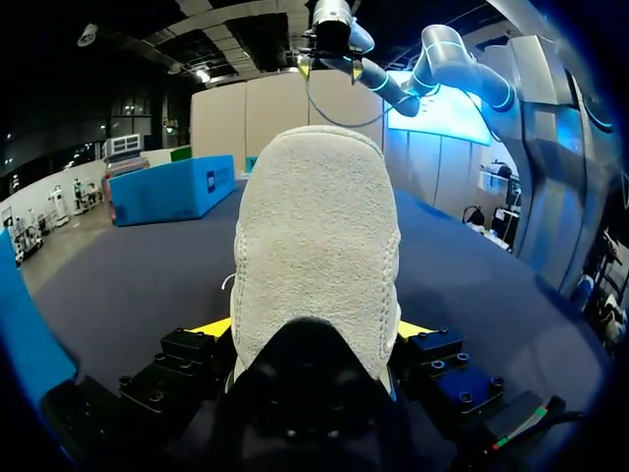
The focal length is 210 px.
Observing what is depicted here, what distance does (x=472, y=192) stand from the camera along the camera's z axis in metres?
2.093

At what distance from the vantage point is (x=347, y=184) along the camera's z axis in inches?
2.96

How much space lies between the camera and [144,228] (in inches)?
15.00

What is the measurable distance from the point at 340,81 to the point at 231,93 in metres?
1.334

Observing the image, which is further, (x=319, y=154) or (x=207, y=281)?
(x=207, y=281)

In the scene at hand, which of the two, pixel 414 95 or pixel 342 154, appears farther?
pixel 414 95

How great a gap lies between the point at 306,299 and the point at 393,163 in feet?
7.519

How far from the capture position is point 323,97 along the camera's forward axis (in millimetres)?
1857

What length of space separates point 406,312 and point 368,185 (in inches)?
6.00

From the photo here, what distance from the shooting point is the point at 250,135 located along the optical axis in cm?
219.2

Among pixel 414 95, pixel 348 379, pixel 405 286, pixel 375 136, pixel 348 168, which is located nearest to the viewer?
pixel 348 379

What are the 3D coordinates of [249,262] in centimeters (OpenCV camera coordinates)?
(-2.3, 0.8, 7.4)

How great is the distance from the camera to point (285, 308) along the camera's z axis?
69 mm

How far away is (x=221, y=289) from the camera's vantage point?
0.209 m

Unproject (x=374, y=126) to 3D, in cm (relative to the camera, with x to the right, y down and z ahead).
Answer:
(65.7, -120.9, 188.3)

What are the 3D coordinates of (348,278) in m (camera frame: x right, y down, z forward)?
(0.012, 0.013, 0.070)

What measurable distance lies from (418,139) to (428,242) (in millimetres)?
2186

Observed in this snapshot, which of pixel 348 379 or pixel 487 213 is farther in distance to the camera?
pixel 487 213

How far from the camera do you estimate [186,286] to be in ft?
0.677

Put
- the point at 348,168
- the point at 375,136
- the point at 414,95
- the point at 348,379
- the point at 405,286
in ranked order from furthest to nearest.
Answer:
the point at 375,136 > the point at 414,95 > the point at 405,286 > the point at 348,168 > the point at 348,379

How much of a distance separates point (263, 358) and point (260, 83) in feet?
8.905

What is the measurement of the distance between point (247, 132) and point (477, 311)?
8.642 ft

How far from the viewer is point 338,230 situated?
7.2cm
